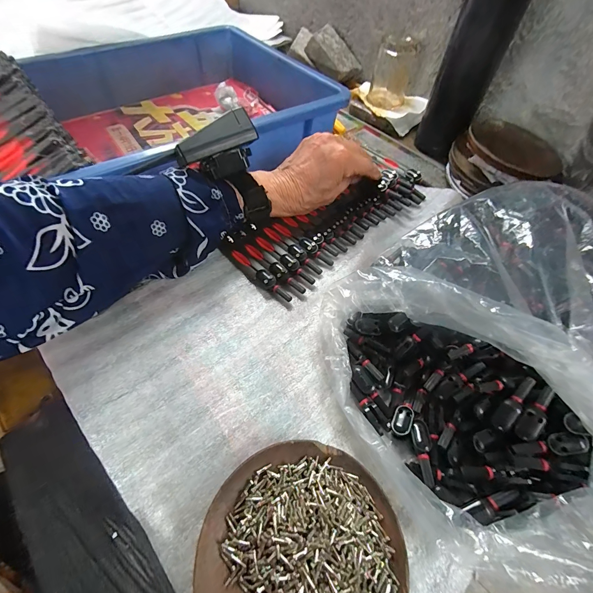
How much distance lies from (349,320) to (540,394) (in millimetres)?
140

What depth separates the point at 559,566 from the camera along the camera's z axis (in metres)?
0.149

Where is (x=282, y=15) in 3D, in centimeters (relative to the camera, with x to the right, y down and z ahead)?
(-2.8, -54.6, 59.9)

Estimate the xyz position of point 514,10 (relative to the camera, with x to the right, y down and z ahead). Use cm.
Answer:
(22.9, -30.0, 32.4)

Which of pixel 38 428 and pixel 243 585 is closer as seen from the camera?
pixel 243 585

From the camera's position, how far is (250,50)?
0.473 metres

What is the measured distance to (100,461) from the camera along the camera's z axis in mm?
199

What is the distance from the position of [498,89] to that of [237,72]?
392 mm

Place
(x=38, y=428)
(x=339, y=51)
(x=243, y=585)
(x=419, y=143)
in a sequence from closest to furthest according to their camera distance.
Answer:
1. (x=243, y=585)
2. (x=38, y=428)
3. (x=419, y=143)
4. (x=339, y=51)

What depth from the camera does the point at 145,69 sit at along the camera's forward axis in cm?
45.5

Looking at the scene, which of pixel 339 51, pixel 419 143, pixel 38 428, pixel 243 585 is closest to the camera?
pixel 243 585

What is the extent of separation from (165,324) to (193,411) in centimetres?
8.2

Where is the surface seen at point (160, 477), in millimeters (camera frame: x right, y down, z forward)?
(-90, 119, 203)

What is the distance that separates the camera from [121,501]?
0.188 meters

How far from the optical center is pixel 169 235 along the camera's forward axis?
250 mm

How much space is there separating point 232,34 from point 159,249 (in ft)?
1.432

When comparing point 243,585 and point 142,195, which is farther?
point 142,195

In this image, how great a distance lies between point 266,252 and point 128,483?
0.707 feet

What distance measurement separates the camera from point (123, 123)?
0.442m

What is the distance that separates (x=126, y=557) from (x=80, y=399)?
0.105 metres

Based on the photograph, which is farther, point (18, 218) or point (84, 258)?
point (84, 258)

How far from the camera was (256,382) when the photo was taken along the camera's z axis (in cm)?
24.1

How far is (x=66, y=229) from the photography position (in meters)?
0.200
